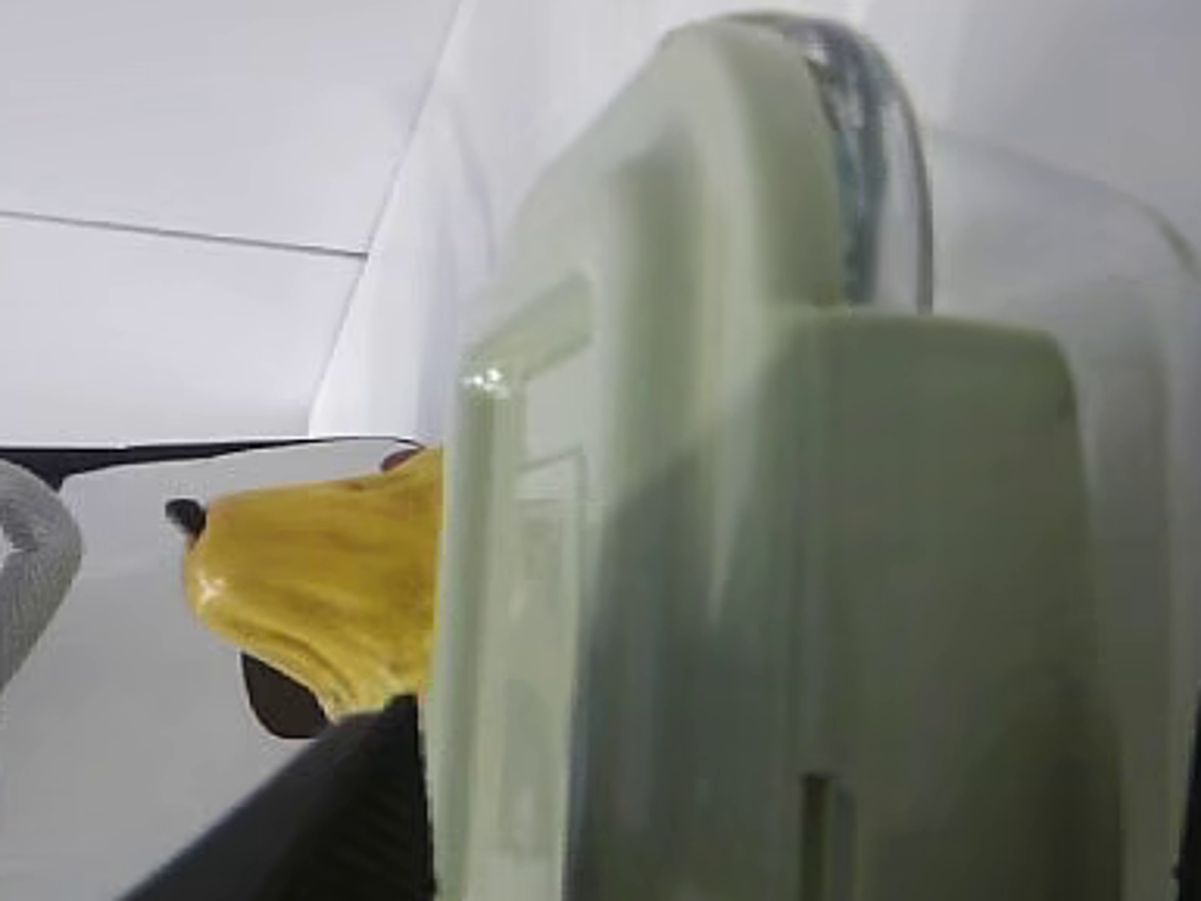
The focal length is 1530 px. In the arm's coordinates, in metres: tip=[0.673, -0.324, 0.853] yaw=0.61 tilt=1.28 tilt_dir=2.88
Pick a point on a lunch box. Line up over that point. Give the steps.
Lunch box: pixel (809, 746)
Where the gripper would land: (800, 792)
Error right in the picture ≈ 0.014 m
Error up in the picture ≈ 0.000 m
Picture right, in the arm's axes = (cos(yaw), sin(yaw)) = (cos(0.61), sin(0.61)) = (0.820, 0.573)
Picture up, in the arm's axes = (-sin(yaw), cos(yaw)) = (-0.573, 0.820)
Move = error right × picture right + error up × picture up = 0.014 × (0.820, 0.573) + 0.000 × (-0.573, 0.820) = (0.011, 0.008) m
Target = tip + move = (0.673, -0.324) + (0.011, 0.008) = (0.684, -0.316) m
Distance to move = √(0.011² + 0.008²) = 0.014 m
Already lined up (within 0.02 m)? 0.014 < 0.02, so yes
